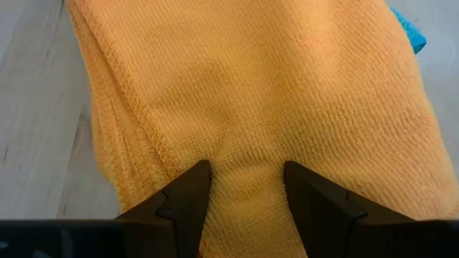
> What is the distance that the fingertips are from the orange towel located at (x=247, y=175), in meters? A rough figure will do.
The fingertips are 0.01 meters from the orange towel located at (x=247, y=175).
